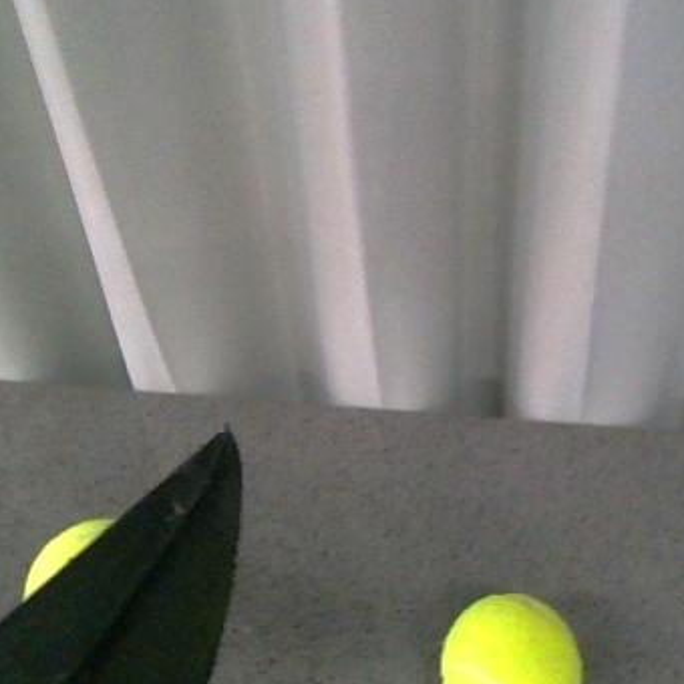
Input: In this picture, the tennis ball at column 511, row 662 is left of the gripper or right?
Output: Right.
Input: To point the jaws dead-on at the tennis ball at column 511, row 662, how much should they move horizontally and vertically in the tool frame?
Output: Right: 0.035 m, then down: 0.268 m.
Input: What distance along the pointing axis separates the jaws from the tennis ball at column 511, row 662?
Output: 0.155 m.
